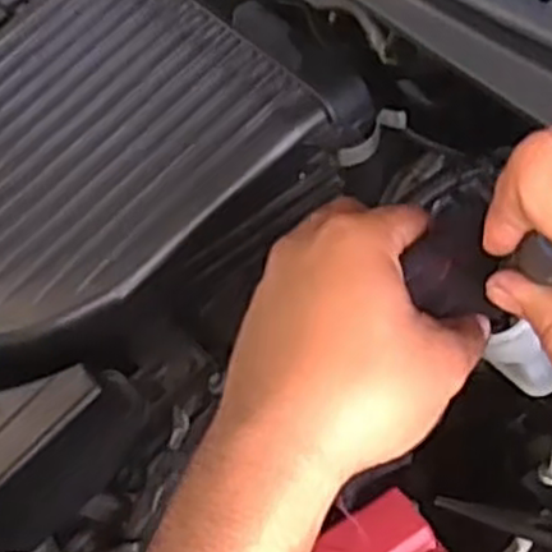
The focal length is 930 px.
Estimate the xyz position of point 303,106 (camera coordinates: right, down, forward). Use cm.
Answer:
(1.5, -8.8, 49.7)

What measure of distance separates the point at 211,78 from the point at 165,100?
2.8cm

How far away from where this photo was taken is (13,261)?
1.660ft

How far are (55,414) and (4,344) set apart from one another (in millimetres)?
62

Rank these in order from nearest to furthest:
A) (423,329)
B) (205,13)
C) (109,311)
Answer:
(423,329) → (109,311) → (205,13)

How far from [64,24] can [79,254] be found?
0.539 feet

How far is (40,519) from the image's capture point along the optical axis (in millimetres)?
470

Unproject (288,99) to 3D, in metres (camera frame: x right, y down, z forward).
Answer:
(0.007, -0.093, 0.501)

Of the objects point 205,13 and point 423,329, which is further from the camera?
point 205,13

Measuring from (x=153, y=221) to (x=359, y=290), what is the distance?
20.3 centimetres

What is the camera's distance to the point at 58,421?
451 millimetres

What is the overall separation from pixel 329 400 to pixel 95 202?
256 mm

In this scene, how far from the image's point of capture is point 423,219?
365 mm

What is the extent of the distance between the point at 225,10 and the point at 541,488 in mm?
316

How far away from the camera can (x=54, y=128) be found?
552mm

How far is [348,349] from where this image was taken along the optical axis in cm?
31.1

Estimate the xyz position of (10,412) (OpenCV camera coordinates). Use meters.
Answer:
(-0.129, 0.067, 0.460)

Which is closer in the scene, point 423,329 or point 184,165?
point 423,329

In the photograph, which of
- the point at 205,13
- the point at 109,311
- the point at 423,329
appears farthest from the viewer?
the point at 205,13

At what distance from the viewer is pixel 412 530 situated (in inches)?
14.82

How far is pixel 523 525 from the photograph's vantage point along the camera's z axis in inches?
15.88

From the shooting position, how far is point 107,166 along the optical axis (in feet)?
1.720
